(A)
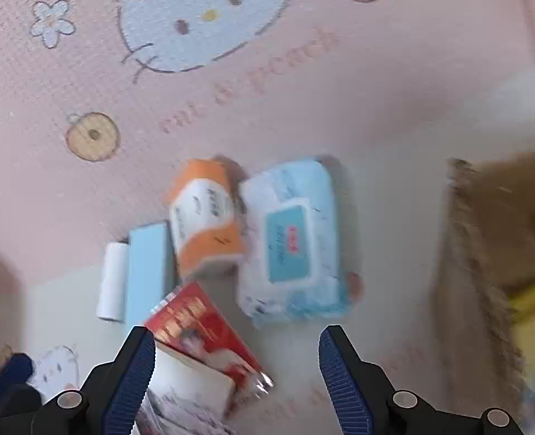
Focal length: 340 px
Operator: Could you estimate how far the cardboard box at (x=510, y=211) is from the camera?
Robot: approximately 15.3 cm
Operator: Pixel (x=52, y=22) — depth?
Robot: approximately 27.8 cm
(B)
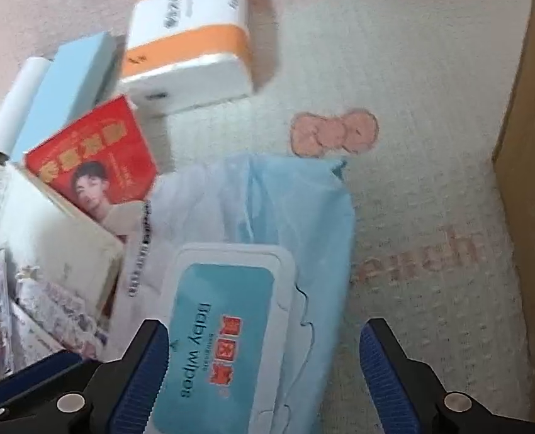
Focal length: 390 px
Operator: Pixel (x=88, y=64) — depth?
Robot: approximately 28.4 cm
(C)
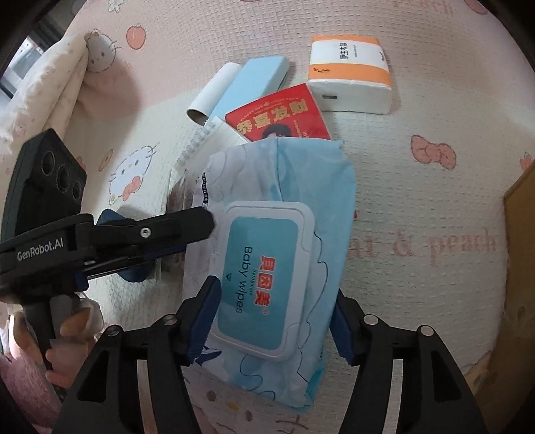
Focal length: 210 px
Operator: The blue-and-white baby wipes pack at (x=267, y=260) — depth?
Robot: approximately 10.7 cm
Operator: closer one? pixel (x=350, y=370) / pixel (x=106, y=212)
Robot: pixel (x=350, y=370)
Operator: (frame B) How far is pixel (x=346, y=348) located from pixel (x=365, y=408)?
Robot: approximately 3.1 cm
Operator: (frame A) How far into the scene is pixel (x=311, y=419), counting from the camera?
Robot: approximately 27.7 cm
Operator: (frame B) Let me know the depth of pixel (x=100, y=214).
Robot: approximately 23.4 cm
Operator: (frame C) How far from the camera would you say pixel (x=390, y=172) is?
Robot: approximately 15.5 cm
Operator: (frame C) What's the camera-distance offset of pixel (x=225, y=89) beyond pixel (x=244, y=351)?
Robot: approximately 12.7 cm
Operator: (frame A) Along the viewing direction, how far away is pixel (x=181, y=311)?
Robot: approximately 34.4 cm
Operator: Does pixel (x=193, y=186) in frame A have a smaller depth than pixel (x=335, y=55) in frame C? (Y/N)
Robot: N
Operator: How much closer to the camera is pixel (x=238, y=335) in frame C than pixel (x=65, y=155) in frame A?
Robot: 25.6 cm
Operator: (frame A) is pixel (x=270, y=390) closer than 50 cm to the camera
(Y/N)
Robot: Y
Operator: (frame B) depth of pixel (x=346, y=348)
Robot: approximately 17.7 cm
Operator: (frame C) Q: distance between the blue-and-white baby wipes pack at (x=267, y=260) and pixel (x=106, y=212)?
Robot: approximately 26.2 cm
